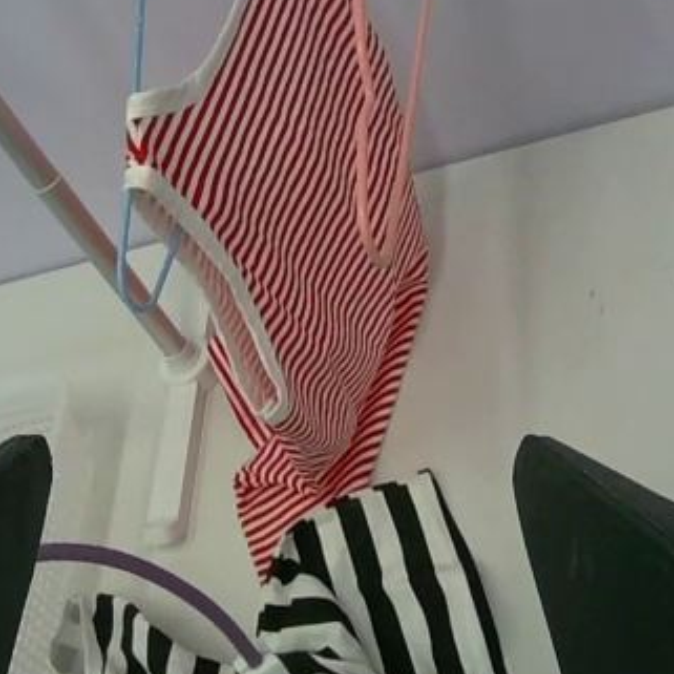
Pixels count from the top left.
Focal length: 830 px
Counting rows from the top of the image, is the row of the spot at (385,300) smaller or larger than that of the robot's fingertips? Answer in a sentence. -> The row number is smaller for the spot at (385,300).
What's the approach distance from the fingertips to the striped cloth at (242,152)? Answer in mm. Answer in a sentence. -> Along the gripper's pointing direction, the striped cloth at (242,152) lies ahead of the fingertips by 304 mm.
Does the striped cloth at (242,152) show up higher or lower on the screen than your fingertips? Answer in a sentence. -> In the 2D image, the striped cloth at (242,152) appears higher than the fingertips.
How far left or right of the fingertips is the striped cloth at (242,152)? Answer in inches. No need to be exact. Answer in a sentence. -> The arm's lateral step to align the jaws with the striped cloth at (242,152) is 1 in to the left.
